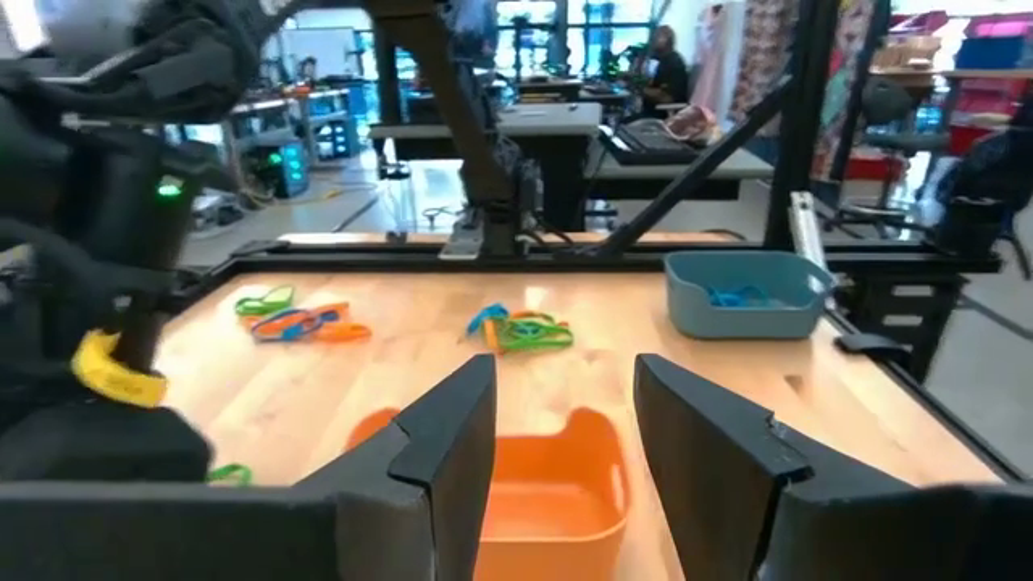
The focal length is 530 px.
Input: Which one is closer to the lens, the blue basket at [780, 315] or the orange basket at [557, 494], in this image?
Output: the orange basket
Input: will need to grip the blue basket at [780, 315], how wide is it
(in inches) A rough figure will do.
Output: approx. 6in
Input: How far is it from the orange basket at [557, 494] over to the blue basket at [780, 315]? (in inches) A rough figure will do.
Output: approx. 12in
